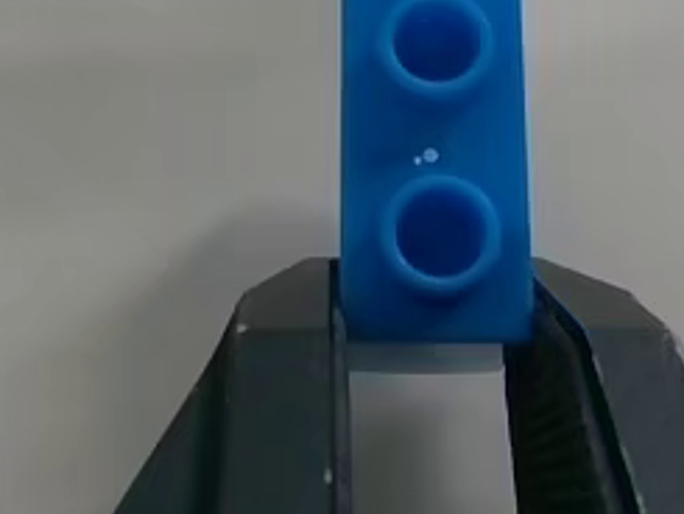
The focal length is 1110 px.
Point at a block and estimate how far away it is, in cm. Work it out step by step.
Position in the image: (436, 224)
Endpoints: (342, 162), (526, 162)
Size in the image = 526 − 342 = 184 px
True size ≈ 1.5 cm
Depth = focal length × true size ÷ size in the image = 1110 × 1.5 ÷ 184 = 9.0 cm
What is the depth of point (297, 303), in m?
0.086
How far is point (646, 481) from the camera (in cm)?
6.5
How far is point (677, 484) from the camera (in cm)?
6.5
